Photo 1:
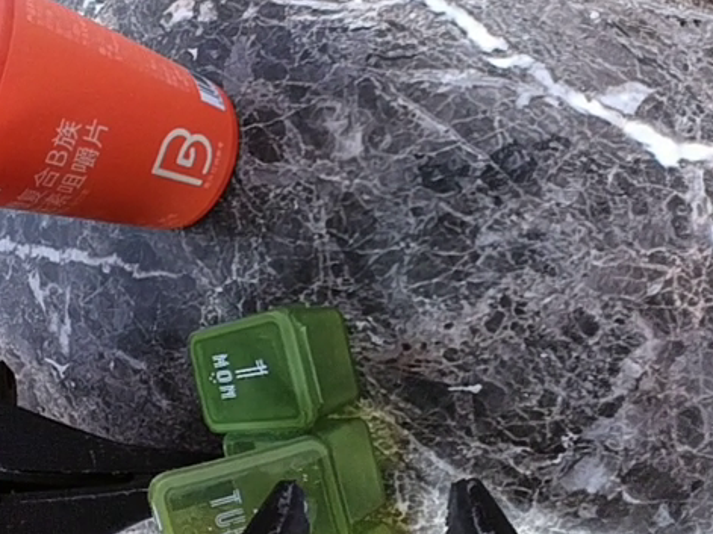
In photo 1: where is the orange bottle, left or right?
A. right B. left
B

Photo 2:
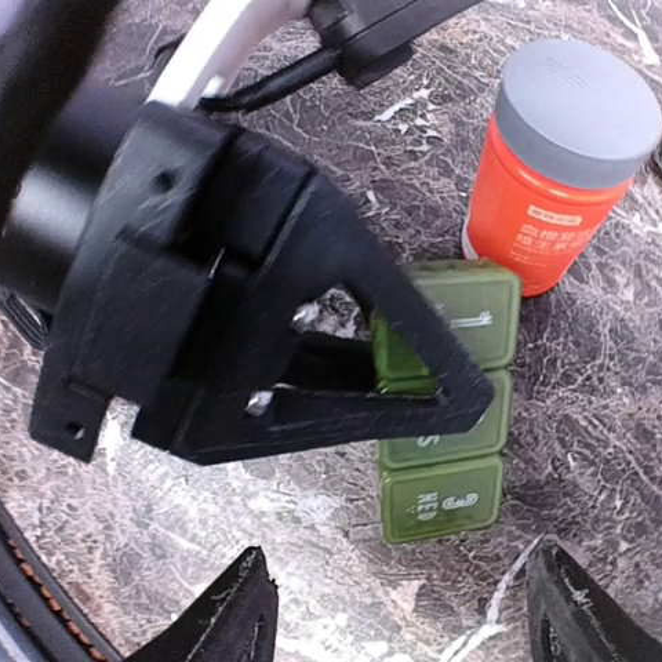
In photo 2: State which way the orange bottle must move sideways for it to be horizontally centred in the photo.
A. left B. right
A

